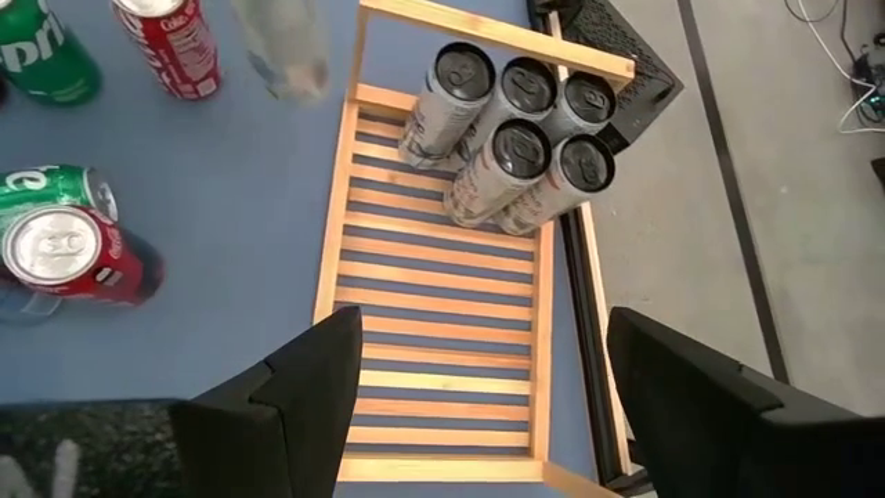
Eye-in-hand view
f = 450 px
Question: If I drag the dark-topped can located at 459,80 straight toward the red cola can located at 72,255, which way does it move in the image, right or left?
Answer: left

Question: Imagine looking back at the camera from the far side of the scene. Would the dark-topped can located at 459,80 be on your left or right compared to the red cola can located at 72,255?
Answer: left

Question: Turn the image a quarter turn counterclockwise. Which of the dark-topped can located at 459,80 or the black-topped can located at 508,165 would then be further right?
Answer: the black-topped can

